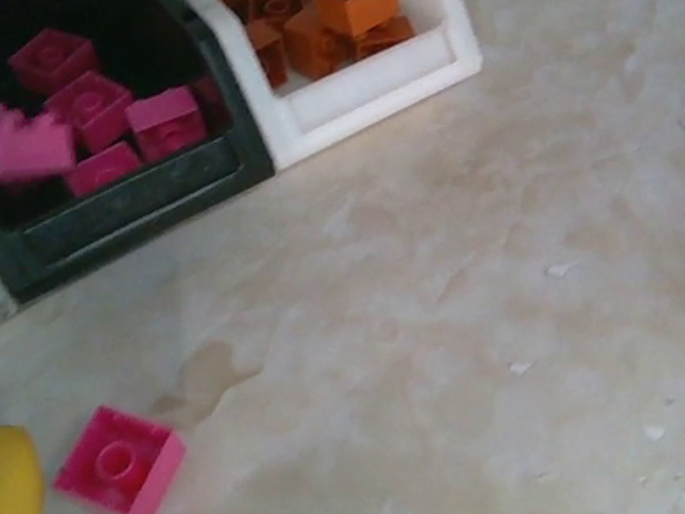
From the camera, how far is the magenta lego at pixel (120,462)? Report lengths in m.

0.254

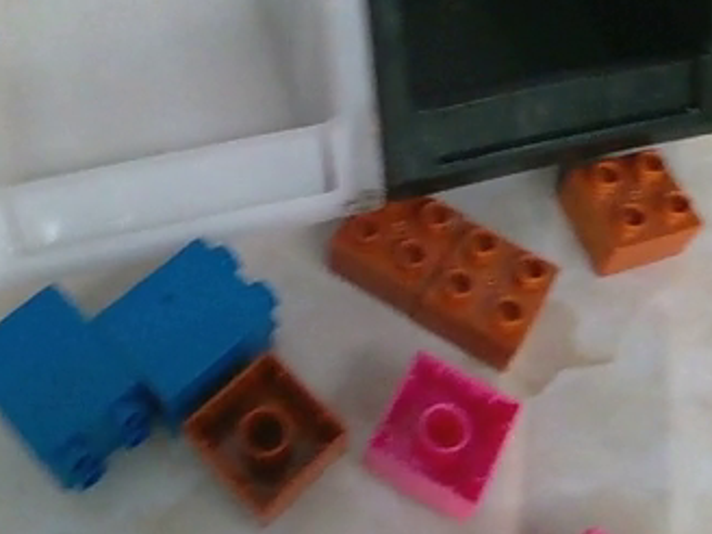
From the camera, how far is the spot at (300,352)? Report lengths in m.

0.263

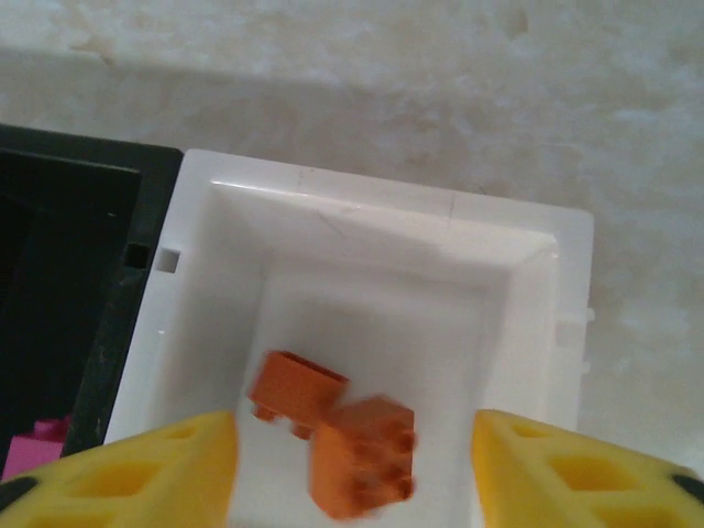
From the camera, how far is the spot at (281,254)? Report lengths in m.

0.191

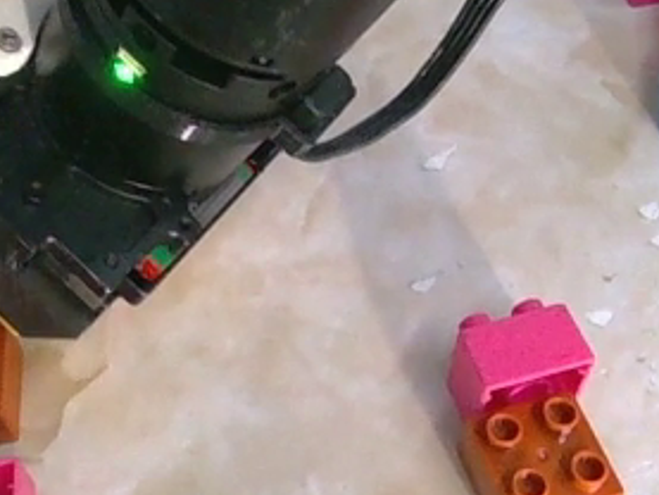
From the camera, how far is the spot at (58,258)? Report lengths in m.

0.202

